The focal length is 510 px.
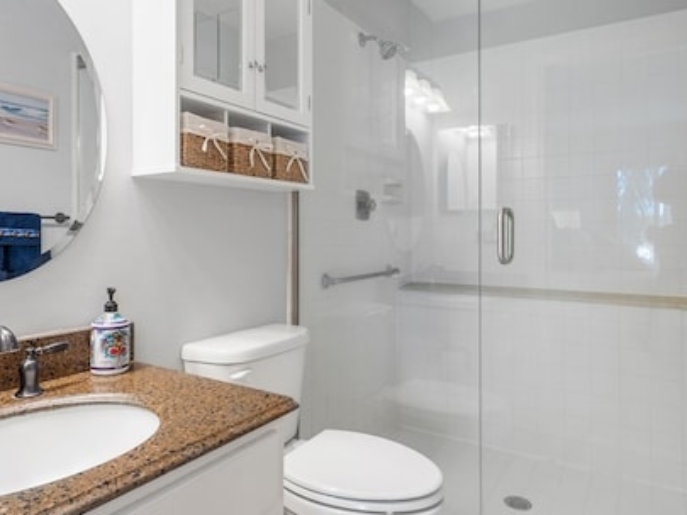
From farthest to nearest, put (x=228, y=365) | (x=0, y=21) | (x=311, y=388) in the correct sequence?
(x=311, y=388) → (x=228, y=365) → (x=0, y=21)

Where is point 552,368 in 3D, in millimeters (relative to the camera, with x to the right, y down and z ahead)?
(982, 522, 2457)

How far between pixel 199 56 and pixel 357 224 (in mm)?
1176

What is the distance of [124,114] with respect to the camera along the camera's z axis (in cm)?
132

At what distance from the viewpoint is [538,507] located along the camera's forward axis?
2.16 meters

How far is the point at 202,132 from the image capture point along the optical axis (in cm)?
132

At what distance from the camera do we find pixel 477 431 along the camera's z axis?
2.45 m

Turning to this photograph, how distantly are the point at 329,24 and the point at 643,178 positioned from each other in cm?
152

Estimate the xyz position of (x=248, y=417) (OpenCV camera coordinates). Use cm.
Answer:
(-17, 29, 92)

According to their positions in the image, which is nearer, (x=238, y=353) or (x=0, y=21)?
(x=0, y=21)

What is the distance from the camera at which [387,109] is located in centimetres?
249

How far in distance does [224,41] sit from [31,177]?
63 cm

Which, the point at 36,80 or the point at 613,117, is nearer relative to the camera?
the point at 36,80

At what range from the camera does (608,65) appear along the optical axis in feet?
7.63

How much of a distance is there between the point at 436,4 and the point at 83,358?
2290mm

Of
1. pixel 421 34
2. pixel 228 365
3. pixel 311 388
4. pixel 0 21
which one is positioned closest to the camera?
pixel 0 21

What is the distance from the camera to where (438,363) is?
99.9 inches

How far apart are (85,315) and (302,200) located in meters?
1.02

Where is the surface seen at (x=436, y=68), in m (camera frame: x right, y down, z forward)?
(0.47, -0.96, 2.54)

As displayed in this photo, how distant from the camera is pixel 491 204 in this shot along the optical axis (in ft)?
8.08

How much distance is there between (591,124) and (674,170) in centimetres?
40

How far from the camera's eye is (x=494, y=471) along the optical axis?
237 cm
